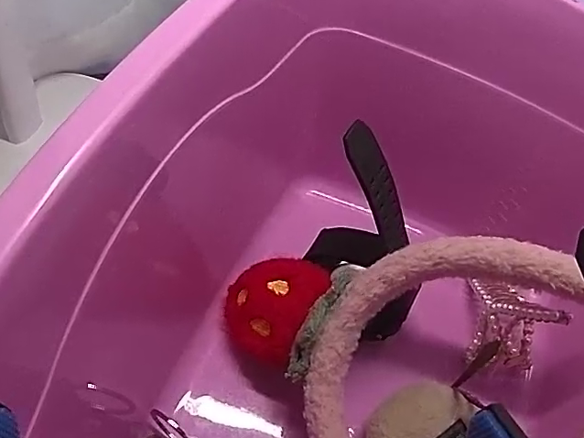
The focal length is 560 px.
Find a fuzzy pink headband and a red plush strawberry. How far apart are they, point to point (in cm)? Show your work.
Fuzzy pink headband: pixel (340, 371), depth: about 25.5 cm
Red plush strawberry: pixel (272, 307), depth: about 27.9 cm
Gap in the image plane: about 4.2 cm
Depth gap = 27.9 - 25.5 = 2.4 cm
Distance = sqrt(gap in the image plane^2 + depth gap^2) = sqrt(4.2^2 + 2.4^2) = 4.8 cm
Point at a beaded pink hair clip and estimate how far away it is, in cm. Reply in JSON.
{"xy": [505, 321], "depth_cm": 31.7}
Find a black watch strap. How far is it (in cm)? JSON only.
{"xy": [377, 192], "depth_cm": 24.5}
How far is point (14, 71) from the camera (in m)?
0.32
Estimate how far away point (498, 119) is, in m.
0.29
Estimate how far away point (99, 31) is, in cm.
37.6
